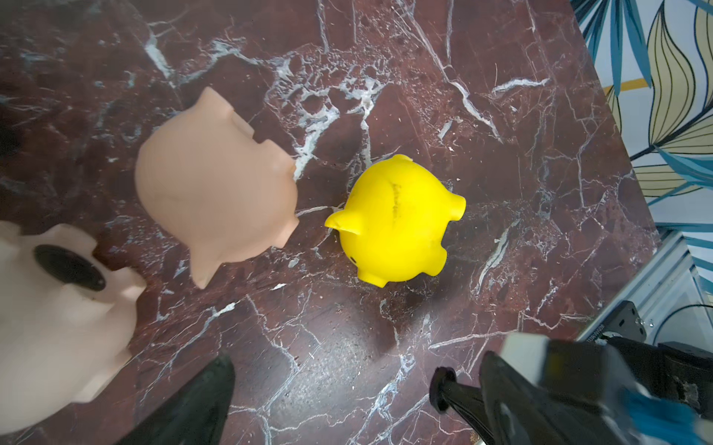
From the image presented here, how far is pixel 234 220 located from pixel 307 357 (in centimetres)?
17.2

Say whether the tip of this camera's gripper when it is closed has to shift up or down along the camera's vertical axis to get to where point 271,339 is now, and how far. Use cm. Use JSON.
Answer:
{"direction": "down", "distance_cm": 6.5}

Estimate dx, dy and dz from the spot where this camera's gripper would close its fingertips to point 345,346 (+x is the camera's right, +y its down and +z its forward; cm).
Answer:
(-1.1, 8.2, 18.8)

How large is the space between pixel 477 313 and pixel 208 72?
16.56 inches

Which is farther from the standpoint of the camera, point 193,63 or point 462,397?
point 193,63

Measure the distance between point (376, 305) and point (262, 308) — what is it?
12.7cm

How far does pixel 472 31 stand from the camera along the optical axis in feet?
1.219

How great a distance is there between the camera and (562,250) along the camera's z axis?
15.63 inches

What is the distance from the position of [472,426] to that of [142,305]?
0.995 feet

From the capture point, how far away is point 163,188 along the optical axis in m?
0.161

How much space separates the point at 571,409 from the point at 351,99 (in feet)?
1.012

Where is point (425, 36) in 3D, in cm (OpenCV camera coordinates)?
(9.6, -24.1, 34.5)

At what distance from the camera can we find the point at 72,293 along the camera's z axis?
150 mm

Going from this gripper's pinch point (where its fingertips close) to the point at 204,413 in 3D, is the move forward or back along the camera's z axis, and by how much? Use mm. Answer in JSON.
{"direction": "back", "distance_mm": 18}

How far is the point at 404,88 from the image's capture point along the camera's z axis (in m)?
0.330

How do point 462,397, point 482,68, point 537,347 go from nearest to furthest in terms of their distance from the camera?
point 537,347 < point 462,397 < point 482,68

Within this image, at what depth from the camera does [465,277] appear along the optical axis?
33.8cm

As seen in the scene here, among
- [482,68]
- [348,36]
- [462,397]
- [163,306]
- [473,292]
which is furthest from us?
[482,68]

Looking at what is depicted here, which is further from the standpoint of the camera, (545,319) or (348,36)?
(545,319)

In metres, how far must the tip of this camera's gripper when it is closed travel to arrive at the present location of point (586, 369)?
0.100

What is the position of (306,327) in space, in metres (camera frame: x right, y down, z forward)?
(-0.053, 0.108, 0.272)

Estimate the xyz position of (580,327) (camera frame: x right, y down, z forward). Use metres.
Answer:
(0.361, 0.159, 0.398)

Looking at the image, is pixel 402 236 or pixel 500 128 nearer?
pixel 402 236

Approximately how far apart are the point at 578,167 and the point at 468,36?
0.905 ft

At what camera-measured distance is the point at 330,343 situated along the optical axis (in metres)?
0.278

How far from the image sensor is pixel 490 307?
34.7 cm

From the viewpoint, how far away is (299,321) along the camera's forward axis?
10.64 inches
